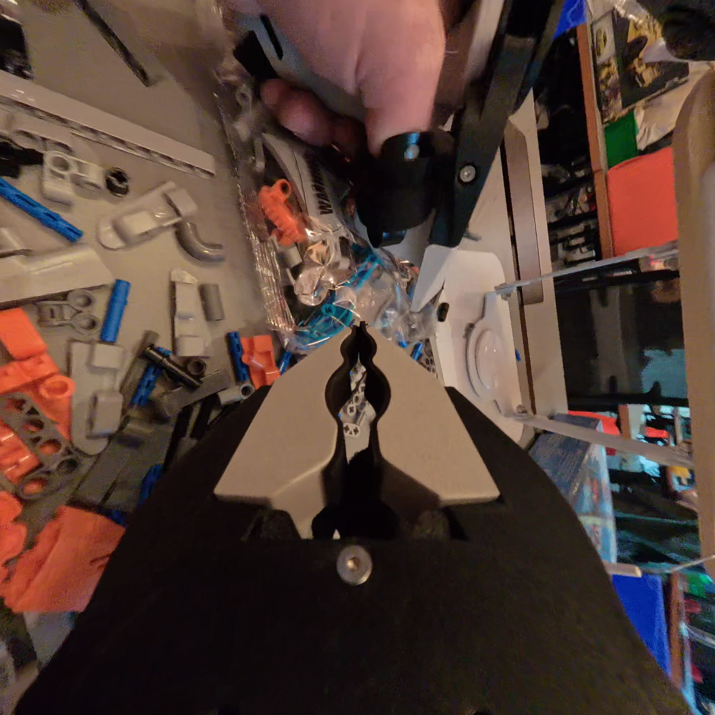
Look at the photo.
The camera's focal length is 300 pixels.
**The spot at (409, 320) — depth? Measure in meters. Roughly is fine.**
Roughly 0.22m from the viewpoint.

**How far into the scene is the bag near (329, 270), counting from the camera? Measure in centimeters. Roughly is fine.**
15cm or so.

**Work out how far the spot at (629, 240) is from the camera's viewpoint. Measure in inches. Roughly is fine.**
It's about 49in away.

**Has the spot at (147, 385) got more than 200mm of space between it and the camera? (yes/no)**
No.

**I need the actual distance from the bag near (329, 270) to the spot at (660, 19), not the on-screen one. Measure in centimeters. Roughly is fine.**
Around 16cm.

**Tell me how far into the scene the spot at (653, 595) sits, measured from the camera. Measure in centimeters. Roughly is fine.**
About 40cm.

